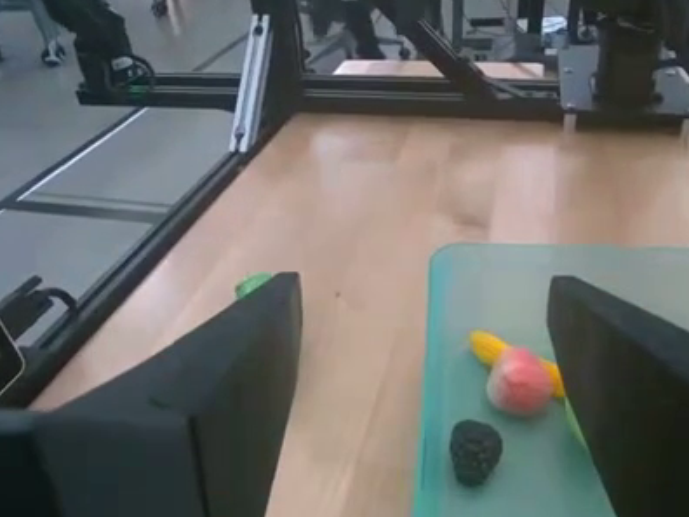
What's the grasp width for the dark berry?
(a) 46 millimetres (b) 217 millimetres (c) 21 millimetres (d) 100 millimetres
c

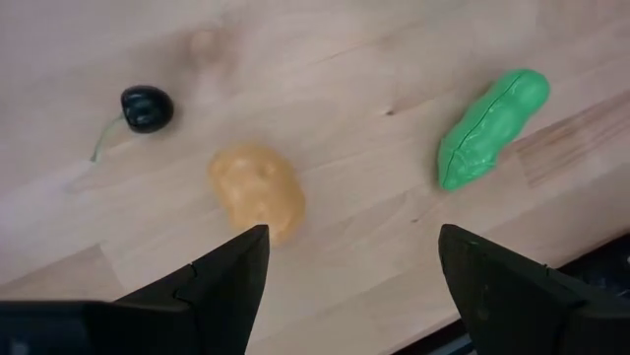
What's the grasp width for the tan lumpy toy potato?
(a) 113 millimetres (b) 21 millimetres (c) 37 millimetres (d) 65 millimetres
c

